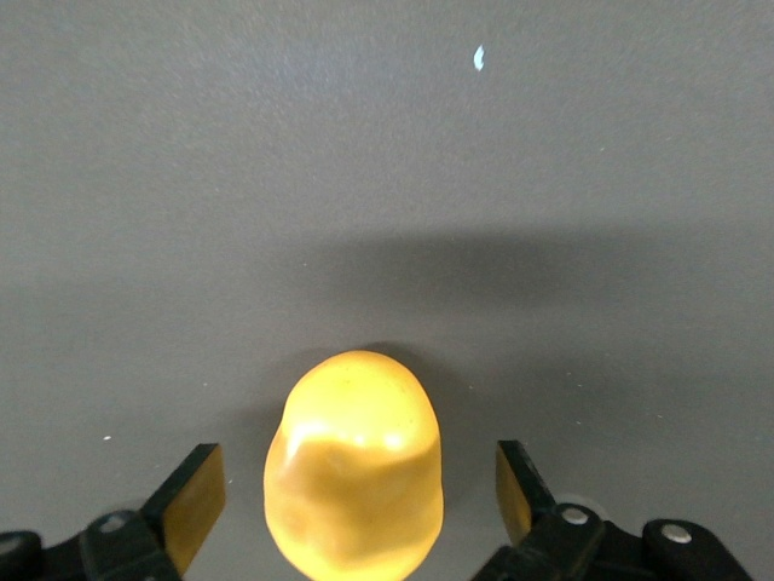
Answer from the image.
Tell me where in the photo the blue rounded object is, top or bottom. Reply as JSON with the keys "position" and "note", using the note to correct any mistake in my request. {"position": "bottom", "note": "The rounded object is yellow, not blue."}
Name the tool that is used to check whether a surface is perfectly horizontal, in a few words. A spirit level
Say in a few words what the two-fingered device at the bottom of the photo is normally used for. Gripping and picking up objects
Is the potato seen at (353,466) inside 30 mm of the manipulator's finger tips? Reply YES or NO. YES
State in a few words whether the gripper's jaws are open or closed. Open
